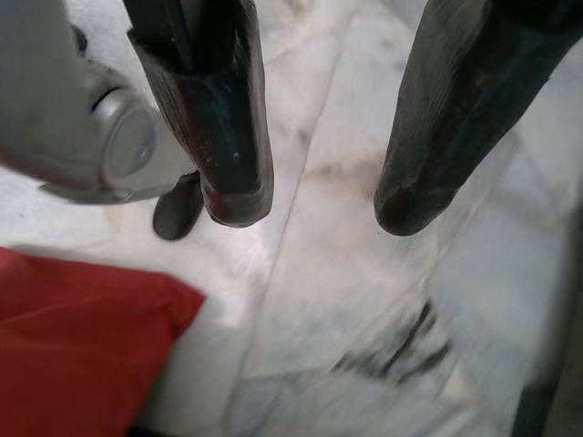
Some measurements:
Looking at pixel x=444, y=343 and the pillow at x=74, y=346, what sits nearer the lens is the pillow at x=74, y=346.
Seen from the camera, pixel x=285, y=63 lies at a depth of 616 mm.
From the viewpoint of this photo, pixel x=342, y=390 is 610 mm away.
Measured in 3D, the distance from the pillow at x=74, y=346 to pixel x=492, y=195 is 663 mm.
